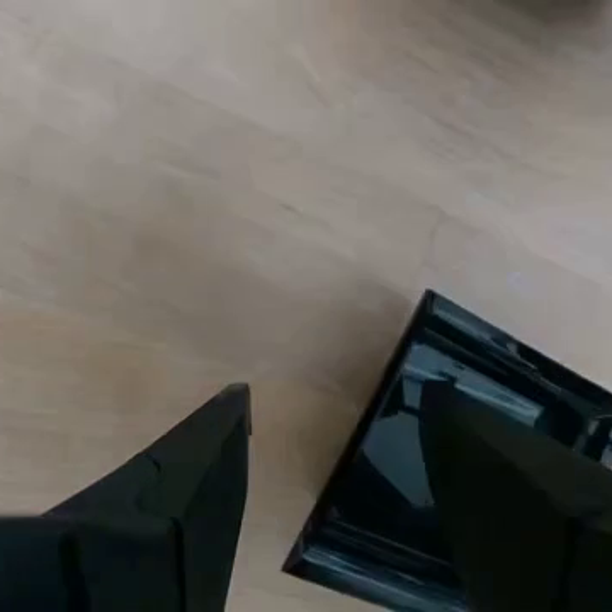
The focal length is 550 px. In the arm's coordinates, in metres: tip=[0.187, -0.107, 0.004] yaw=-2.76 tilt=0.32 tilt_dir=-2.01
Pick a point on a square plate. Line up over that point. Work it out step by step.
Square plate: pixel (396, 456)
Where the gripper would land: (305, 379)
Error right in the picture ≈ 0.022 m
Error up in the picture ≈ -0.018 m
Picture right, in the arm's axes = (cos(yaw), sin(yaw)) = (cos(-2.76), sin(-2.76)) = (-0.928, -0.372)
Picture up, in the arm's axes = (-sin(yaw), cos(yaw)) = (0.372, -0.928)
Move = error right × picture right + error up × picture up = 0.022 × (-0.928, -0.372) + (-0.018) × (0.372, -0.928) = (-0.027, 0.009) m
Goal = tip + move = (0.187, -0.107) + (-0.027, 0.009) = (0.160, -0.098) m
Length of the move = √((-0.027)² + 0.009²) = 0.028 m
Lined up before moving (within 0.02 m)? 0.028 ≥ 0.02, so no
